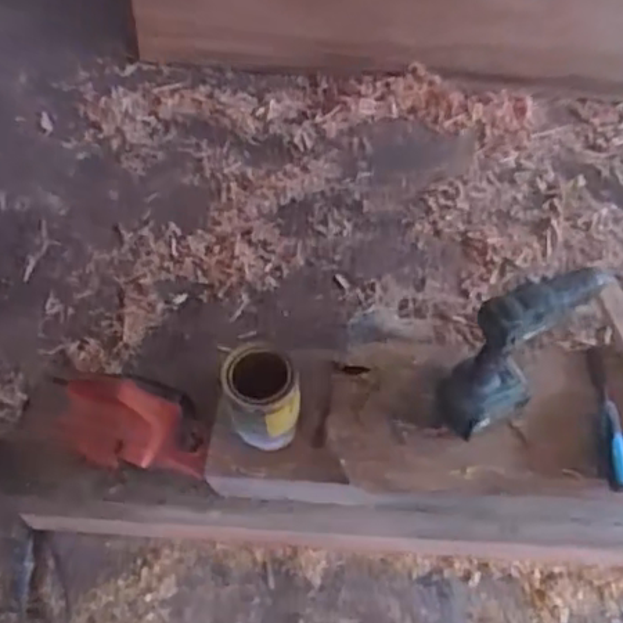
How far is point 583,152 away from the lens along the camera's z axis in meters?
1.803

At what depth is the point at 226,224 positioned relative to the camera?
1791 mm

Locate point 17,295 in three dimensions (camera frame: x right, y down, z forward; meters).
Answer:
(-0.626, -0.034, 1.650)

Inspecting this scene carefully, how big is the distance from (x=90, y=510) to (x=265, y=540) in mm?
297

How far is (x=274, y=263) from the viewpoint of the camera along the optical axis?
164.5 centimetres

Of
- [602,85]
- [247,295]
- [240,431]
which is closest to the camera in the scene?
[240,431]

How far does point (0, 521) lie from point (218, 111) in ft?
3.633

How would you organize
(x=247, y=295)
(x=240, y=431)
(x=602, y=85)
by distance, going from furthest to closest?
(x=602, y=85)
(x=247, y=295)
(x=240, y=431)

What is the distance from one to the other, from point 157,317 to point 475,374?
84.3cm

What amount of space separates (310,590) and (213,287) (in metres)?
0.672

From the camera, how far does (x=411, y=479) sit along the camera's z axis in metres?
1.096

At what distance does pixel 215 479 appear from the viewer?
1.169m

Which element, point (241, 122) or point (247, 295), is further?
point (241, 122)

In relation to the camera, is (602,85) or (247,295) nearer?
(247,295)

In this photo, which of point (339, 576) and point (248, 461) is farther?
point (339, 576)

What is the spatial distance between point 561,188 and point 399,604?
971 millimetres

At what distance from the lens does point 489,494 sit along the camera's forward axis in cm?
111.1

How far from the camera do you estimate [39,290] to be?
1655 mm

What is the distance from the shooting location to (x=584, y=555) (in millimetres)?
1273

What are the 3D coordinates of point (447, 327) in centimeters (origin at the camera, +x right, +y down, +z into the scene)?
(27.2, 3.2, 156.9)

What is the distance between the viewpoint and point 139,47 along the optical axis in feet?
6.700

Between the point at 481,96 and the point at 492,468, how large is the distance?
109.2 cm

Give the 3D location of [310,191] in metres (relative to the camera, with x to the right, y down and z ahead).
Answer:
(-0.002, -0.279, 1.818)
